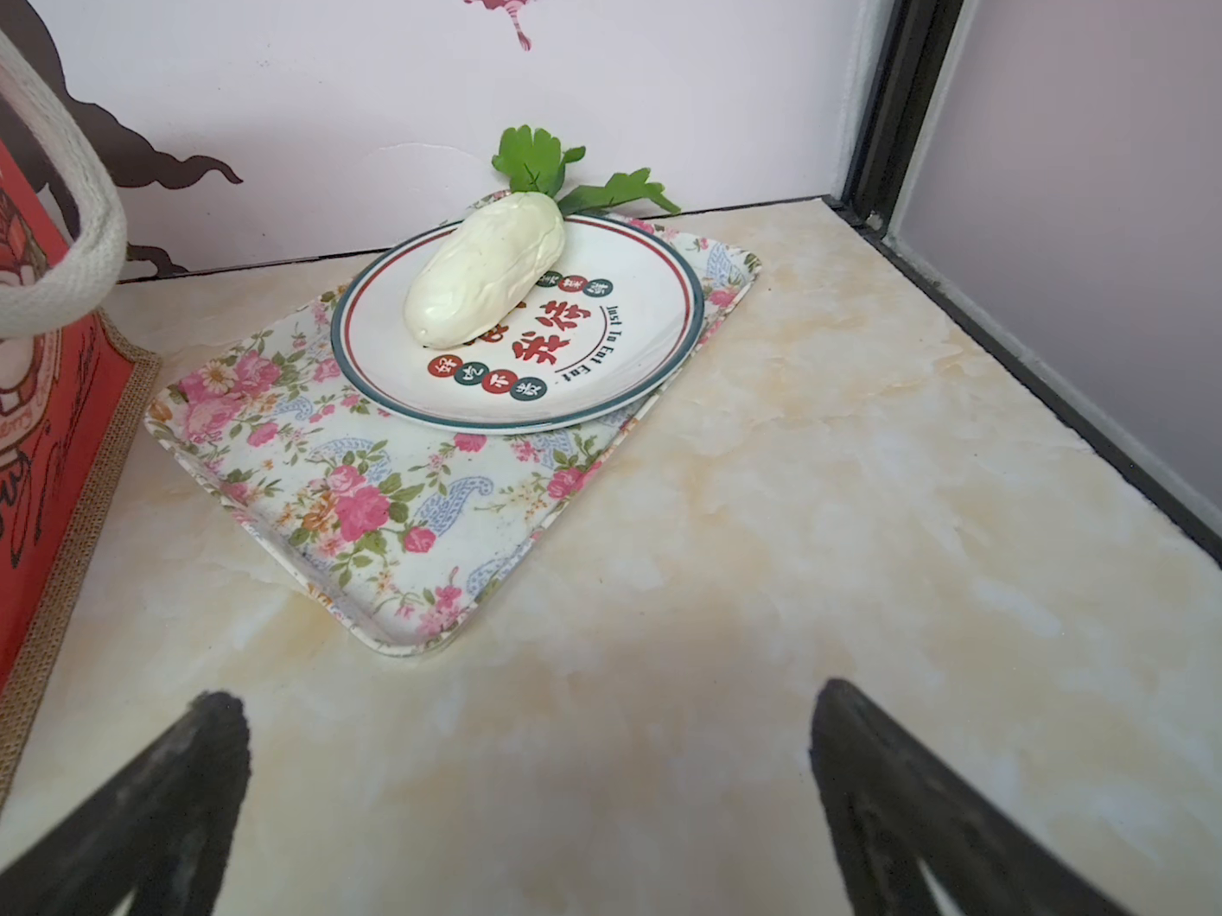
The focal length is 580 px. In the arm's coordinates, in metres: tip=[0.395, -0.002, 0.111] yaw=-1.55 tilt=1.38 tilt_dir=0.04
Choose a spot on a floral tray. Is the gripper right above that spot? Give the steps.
Floral tray: pixel (403, 513)
Spot straight below the gripper: (562, 914)
Offset right in the picture ≈ -0.062 m
Offset up in the picture ≈ 0.124 m
Picture right, in the arm's axes = (cos(yaw), sin(yaw)) = (cos(-1.55), sin(-1.55)) = (0.021, -1.000)
Picture up, in the arm's axes = (-sin(yaw), cos(yaw)) = (1.000, 0.021)
Move = offset right · picture right + offset up · picture up = -0.062 · (0.021, -1.000) + 0.124 · (1.000, 0.021) = (0.123, 0.065) m
Target = tip + move = (0.395, -0.002) + (0.123, 0.065) = (0.518, 0.063) m
Length of the move = √(0.123² + 0.065²) = 0.139 m
Lined up (within 0.02 m)? 0.139 ≥ 0.02, so no
